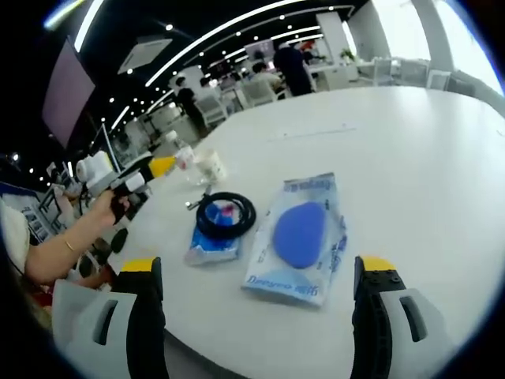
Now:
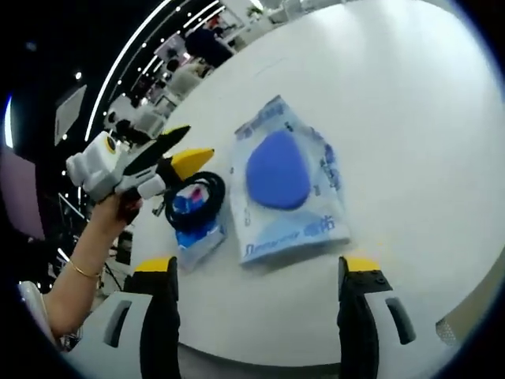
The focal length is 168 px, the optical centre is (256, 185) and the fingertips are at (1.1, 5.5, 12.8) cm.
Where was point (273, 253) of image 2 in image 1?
[268, 291]
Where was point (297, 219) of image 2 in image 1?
[295, 277]
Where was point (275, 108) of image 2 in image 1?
[325, 183]
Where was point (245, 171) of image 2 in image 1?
[277, 221]
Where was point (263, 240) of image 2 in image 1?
[265, 278]
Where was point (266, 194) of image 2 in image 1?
[284, 247]
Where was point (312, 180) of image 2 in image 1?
[320, 256]
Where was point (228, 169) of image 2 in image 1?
[265, 210]
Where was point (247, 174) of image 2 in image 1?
[277, 224]
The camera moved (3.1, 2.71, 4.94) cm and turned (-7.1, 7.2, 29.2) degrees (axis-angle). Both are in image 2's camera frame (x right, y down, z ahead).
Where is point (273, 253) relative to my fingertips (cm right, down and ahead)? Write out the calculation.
In image 1: (268, 291)
Lens distortion: too large to triangulate
Estimated depth ≈ 13.3 cm
Right of the camera ≈ 1.4 cm
Down from the camera ≈ 5.8 cm
From the fingertips = (right, down, depth) - fingertips = (1.4, 5.8, 13.3) - (1.1, 5.5, 12.8) = (0.3, 0.3, 0.5) cm
Between the fingers? maybe
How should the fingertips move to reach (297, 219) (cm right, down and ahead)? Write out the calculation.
In image 1: (295, 277)
Lens distortion: too large to triangulate
Estimated depth ≈ 15.4 cm
Right of the camera = (x - centre x) · depth / focal length = (297 - 256) · 15.4 / 168 = 3.8 cm
Down from the camera = (y - centre y) · depth / focal length = (219 - 185) · 15.4 / 168 = 3.1 cm
From the fingertips = (right, down, depth) - fingertips = (3.8, 3.1, 15.4) - (1.1, 5.5, 12.8) = (2.7, -2.4, 2.6) cm
Between the fingers? no
